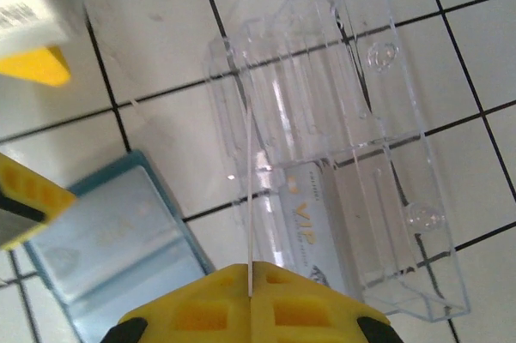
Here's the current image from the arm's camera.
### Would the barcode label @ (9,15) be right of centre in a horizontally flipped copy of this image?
yes

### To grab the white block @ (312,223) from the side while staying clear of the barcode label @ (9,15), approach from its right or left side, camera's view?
right

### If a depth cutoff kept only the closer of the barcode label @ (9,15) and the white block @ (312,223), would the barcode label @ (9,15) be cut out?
no

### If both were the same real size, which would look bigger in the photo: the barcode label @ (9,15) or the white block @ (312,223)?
the barcode label

